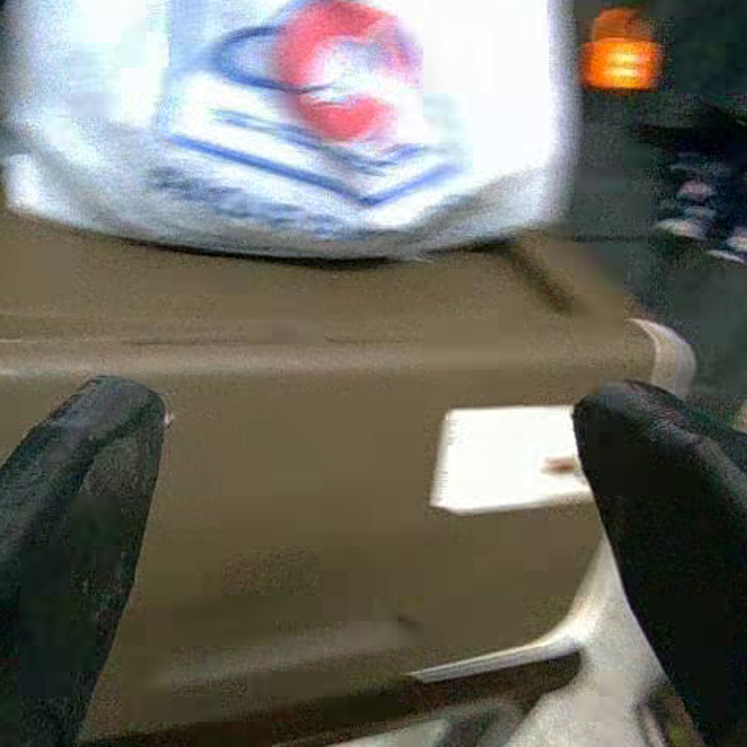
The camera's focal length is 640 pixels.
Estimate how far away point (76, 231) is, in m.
0.322
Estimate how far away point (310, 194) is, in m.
0.299
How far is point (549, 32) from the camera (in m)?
0.361
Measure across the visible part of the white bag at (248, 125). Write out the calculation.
Real size ~ 30.1 cm
Edges: (5, 125), (570, 125)
Size in pixels = 570 - 5 = 565 px
